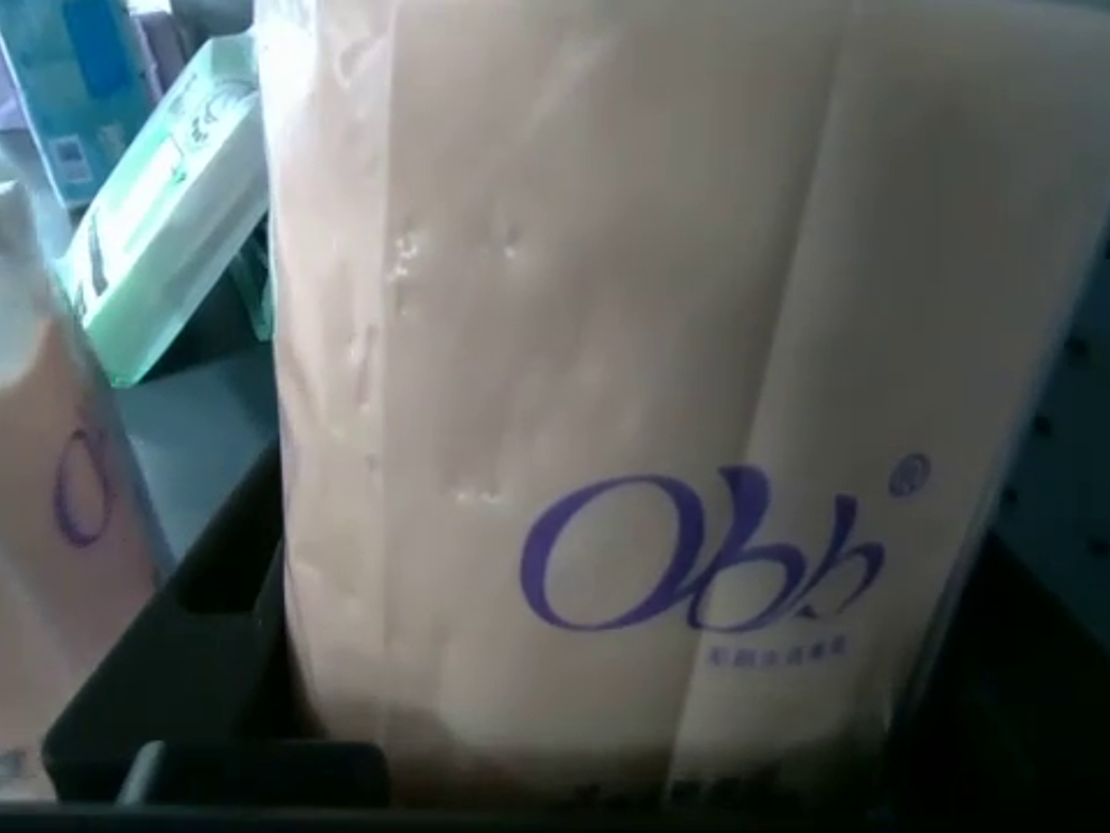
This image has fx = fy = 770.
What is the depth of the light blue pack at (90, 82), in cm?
59.4
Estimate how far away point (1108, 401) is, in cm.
21.5
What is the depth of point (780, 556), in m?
0.062
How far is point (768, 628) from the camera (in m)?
0.065
